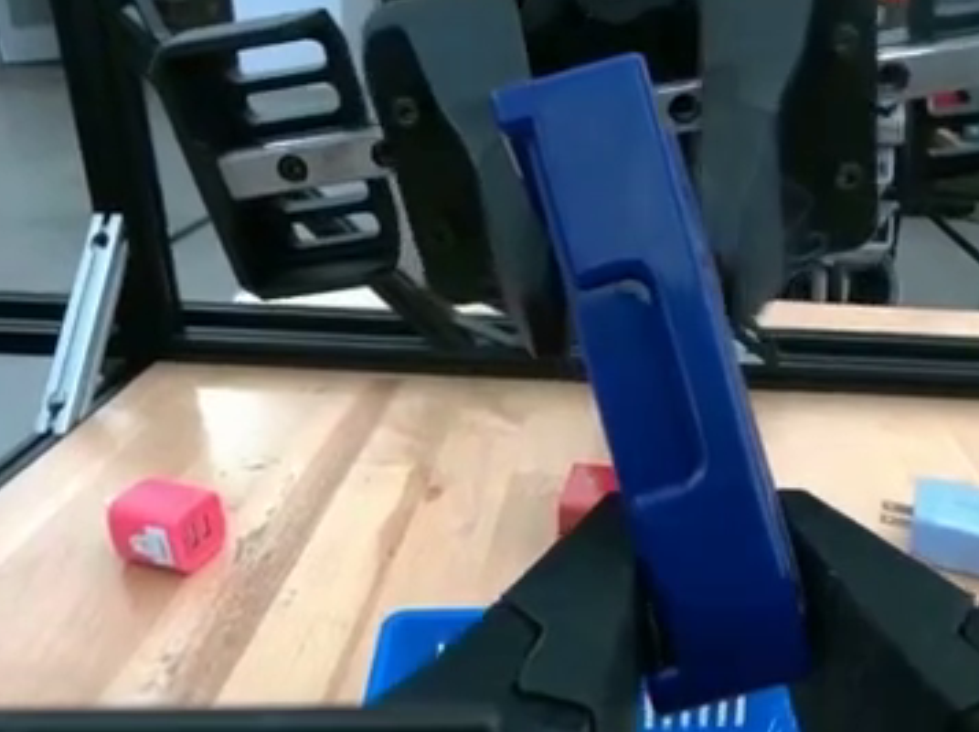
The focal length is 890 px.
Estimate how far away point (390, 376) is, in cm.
61.1
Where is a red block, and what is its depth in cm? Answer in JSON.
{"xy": [165, 516], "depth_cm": 40.3}
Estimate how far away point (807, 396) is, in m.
0.608
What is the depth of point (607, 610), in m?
0.072
